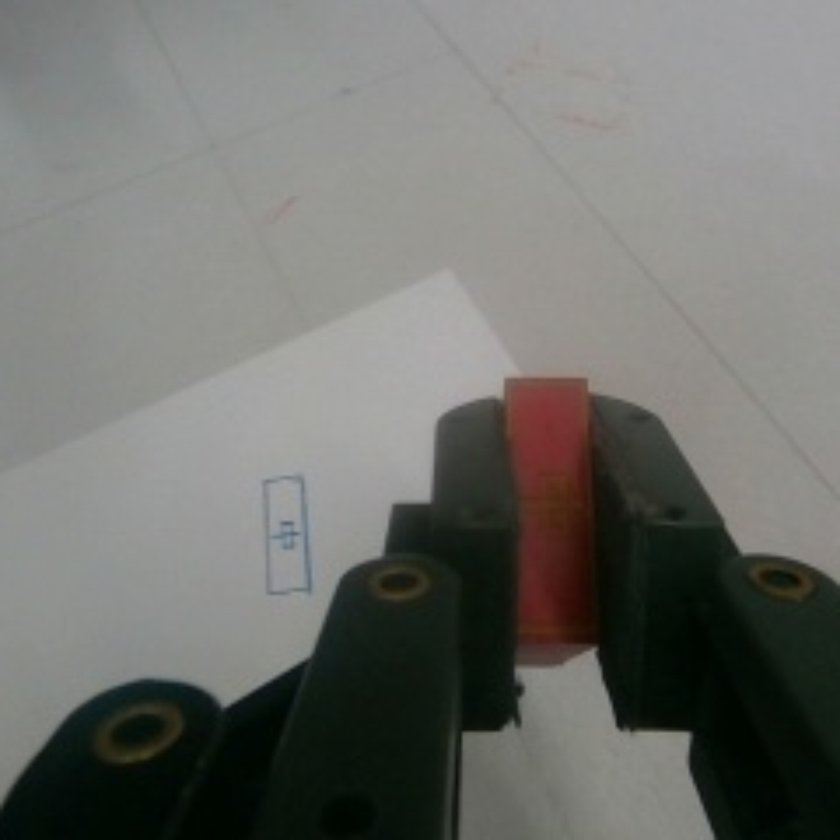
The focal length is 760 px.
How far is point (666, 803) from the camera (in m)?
0.15
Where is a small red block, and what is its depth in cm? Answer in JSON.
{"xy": [551, 509], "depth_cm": 9.4}
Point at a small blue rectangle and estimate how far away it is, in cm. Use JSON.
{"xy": [285, 533], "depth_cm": 18.4}
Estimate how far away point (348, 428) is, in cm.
19.7
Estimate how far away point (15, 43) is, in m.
0.29
